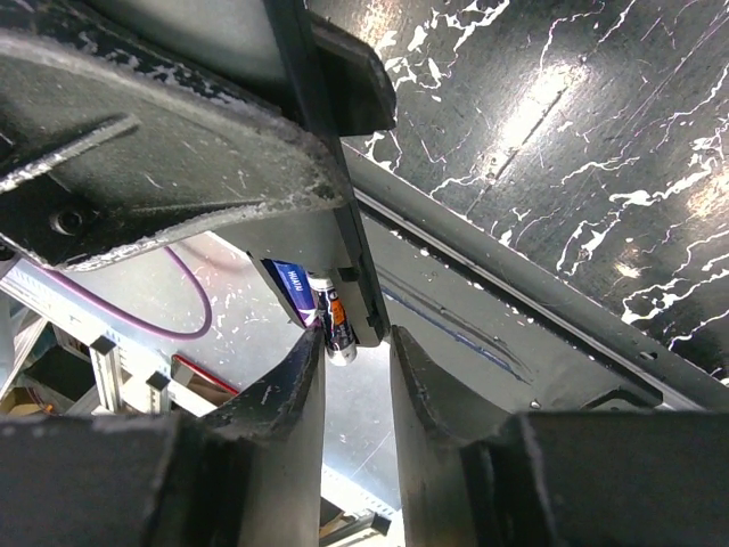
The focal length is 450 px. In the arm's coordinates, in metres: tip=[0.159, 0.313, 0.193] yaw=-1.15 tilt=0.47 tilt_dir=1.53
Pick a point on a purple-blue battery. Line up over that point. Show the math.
Purple-blue battery: pixel (292, 274)
Where the gripper would land: (363, 336)
Offset right in the image ≈ -0.014 m
Offset up in the image ≈ 0.032 m
Image right, in the arm's axes = (cos(yaw), sin(yaw)) = (cos(-1.15), sin(-1.15)) = (0.408, -0.913)
Image up, in the arm's axes = (-sin(yaw), cos(yaw)) = (0.913, 0.408)
Move = offset right · image right + offset up · image up = -0.014 · (0.408, -0.913) + 0.032 · (0.913, 0.408) = (0.024, 0.026) m
Target = tip + move = (0.159, 0.313) + (0.024, 0.026) = (0.183, 0.339) m
Length of the move = √(0.024² + 0.026²) = 0.035 m
Lined up already (within 0.02 m)? 0.035 ≥ 0.02, so no
